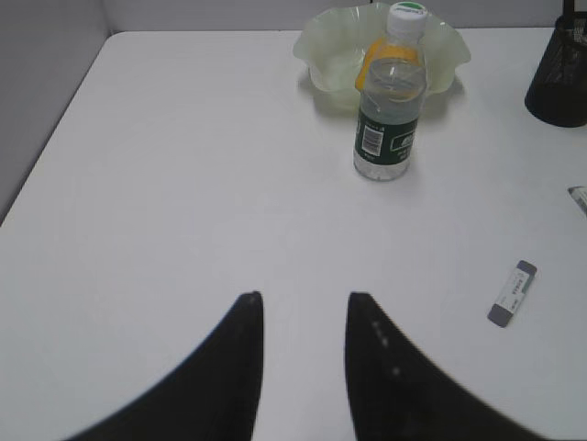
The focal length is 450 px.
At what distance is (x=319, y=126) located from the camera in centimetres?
53.4

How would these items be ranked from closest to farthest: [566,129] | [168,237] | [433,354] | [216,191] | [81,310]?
1. [433,354]
2. [81,310]
3. [168,237]
4. [216,191]
5. [566,129]

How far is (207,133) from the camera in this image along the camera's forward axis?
53.0 centimetres

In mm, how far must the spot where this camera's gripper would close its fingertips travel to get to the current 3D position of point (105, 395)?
279

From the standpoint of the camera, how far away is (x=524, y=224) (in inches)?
17.02

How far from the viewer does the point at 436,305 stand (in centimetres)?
37.9

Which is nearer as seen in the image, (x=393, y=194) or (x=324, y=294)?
(x=324, y=294)

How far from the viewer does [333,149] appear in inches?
19.99

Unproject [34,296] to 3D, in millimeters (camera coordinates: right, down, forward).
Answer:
(-223, 79, 392)

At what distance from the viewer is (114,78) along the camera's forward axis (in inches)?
23.87

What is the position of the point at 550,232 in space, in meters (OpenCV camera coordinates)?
(0.240, 0.027, 0.425)

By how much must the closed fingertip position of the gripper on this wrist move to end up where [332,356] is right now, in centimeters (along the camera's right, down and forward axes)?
(2.8, 8.3, 23.1)

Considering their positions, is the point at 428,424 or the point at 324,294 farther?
the point at 324,294

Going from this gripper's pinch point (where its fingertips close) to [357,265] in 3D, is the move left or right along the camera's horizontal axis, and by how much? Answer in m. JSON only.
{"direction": "right", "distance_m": 0.055}

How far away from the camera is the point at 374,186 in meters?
0.468

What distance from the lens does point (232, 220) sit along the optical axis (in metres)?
0.443

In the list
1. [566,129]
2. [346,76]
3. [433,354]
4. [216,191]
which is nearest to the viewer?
[433,354]

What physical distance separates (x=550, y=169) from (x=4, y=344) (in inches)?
21.12

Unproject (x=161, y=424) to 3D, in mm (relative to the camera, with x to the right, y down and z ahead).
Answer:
(-18, 31, 64)

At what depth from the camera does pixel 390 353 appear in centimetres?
8.7

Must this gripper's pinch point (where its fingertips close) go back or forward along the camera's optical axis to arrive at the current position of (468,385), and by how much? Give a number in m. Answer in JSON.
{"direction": "forward", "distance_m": 0.217}

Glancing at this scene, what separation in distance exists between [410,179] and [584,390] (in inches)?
9.20

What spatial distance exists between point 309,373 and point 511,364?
153 millimetres

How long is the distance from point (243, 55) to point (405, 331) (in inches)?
17.47

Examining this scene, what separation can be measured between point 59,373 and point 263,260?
182 millimetres

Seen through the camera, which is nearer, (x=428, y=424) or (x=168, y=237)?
(x=428, y=424)

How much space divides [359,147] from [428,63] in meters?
0.208
